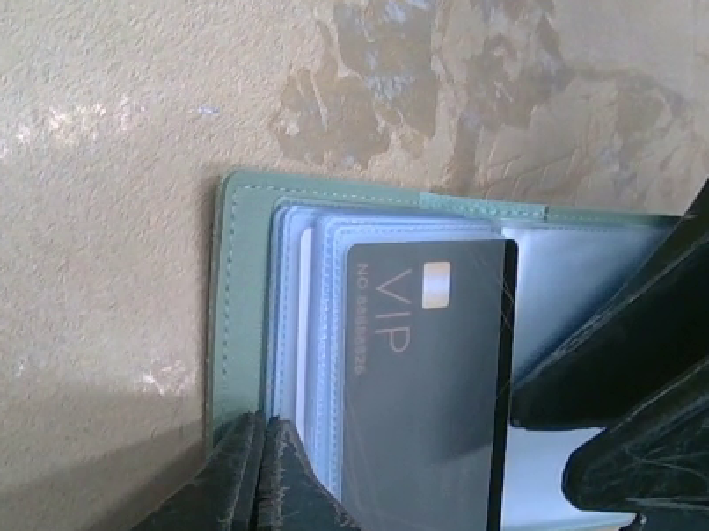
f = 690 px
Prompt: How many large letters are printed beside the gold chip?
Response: Three letters

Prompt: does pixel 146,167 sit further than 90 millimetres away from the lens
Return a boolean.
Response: true

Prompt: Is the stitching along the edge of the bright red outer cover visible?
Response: Stitching is visible along the edge, but the outer cover is green rather than bright red.

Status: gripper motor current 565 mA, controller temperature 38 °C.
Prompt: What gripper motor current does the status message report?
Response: The reported gripper motor current is 565 mA.

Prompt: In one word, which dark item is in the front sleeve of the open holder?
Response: Card

